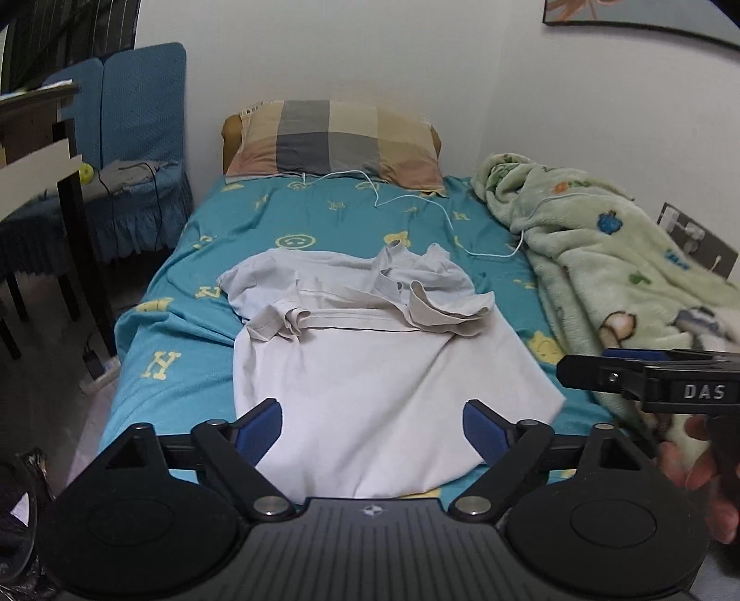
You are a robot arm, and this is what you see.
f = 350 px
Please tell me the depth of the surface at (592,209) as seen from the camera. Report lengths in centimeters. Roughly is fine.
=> approx. 53 centimeters
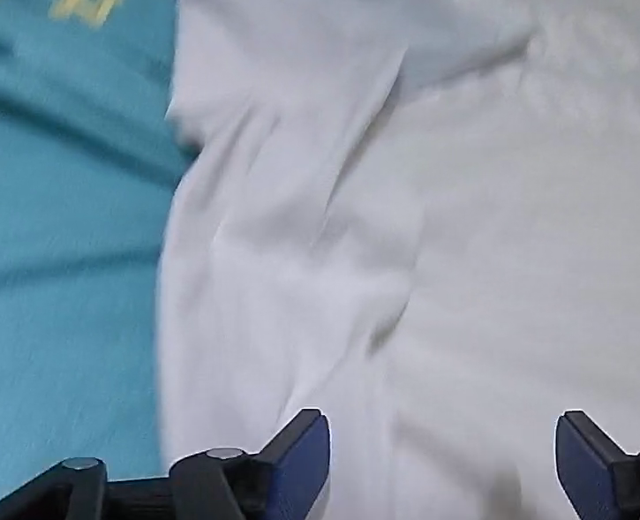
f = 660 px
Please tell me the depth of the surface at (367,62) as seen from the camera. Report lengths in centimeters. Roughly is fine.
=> approx. 31 centimeters
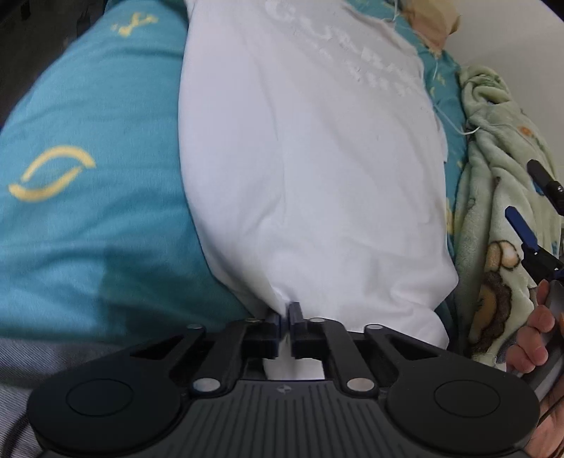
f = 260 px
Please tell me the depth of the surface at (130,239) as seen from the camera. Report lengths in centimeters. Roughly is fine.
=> approx. 15 centimeters
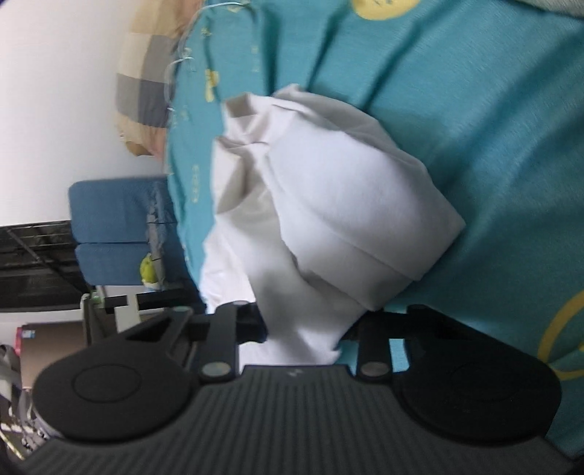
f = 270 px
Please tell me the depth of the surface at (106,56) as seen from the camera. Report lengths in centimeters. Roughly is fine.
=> approx. 77 centimeters
